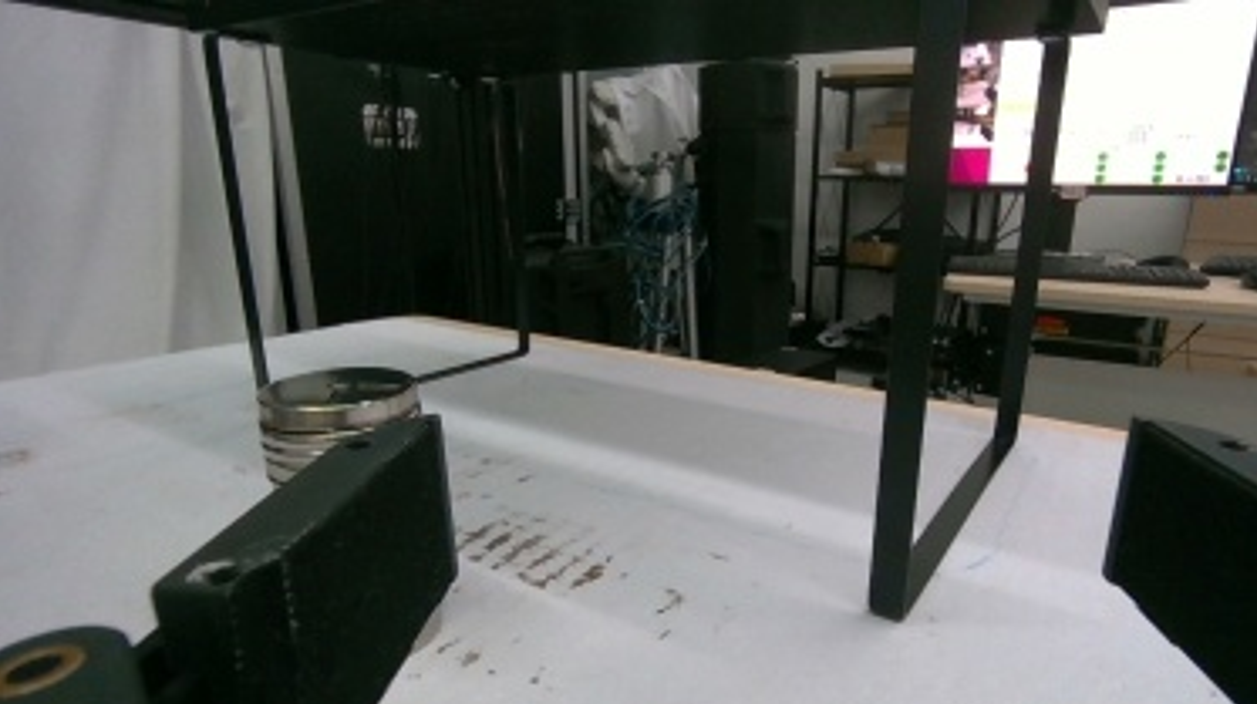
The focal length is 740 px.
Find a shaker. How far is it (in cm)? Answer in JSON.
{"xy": [338, 416], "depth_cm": 18.4}
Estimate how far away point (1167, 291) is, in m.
1.150
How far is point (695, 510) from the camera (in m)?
0.310
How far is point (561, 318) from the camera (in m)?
2.118
